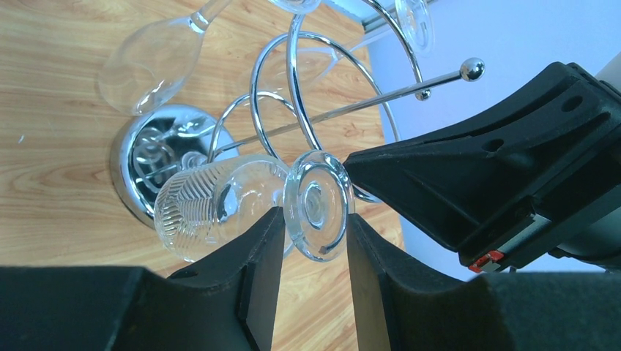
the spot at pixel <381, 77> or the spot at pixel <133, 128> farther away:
The spot at pixel <381, 77>.
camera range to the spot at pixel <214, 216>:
17.1 cm.
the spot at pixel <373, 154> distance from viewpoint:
17.6 cm.
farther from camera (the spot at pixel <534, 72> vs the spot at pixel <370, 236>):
The spot at pixel <534, 72>.
